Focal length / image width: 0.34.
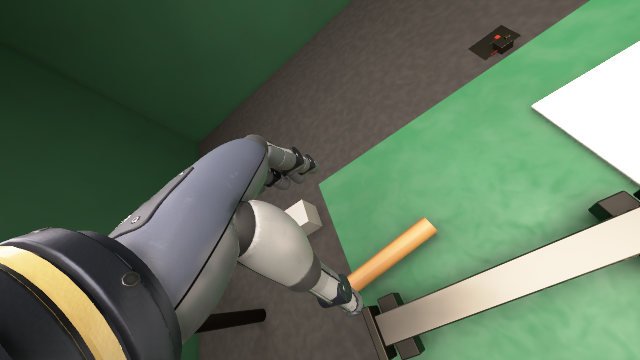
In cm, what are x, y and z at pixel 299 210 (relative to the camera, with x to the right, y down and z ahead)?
(-11.3, 16.7, 129.5)

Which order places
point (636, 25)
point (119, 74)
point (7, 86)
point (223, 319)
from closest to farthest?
1. point (636, 25)
2. point (223, 319)
3. point (7, 86)
4. point (119, 74)

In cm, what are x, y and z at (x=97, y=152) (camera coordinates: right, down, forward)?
(-159.0, -19.6, 168.5)

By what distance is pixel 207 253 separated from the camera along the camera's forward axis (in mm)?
75

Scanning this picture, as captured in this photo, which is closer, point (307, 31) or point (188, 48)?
point (188, 48)

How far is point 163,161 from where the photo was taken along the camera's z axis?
211.2 centimetres

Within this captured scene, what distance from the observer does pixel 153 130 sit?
2.217m

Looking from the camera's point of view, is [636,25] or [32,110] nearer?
[636,25]

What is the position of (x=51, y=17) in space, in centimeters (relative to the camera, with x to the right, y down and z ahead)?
(-176.8, -107.0, 155.4)

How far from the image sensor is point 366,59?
5.391 ft

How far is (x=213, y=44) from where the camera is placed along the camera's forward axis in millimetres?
1948

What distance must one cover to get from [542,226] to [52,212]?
79.93 inches

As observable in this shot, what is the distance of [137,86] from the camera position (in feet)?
6.625

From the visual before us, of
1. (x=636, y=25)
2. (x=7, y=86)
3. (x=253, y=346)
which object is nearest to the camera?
(x=636, y=25)

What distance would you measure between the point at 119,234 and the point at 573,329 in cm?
39.1

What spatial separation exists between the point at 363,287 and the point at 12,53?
267.2 centimetres

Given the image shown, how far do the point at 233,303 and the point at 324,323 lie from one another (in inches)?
26.95

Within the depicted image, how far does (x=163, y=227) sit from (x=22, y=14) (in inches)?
101.27

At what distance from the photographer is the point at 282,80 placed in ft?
7.060

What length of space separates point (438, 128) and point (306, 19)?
6.831 feet

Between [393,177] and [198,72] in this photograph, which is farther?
[198,72]

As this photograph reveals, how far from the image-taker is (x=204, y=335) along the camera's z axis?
153.7 centimetres

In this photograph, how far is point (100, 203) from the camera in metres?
1.522
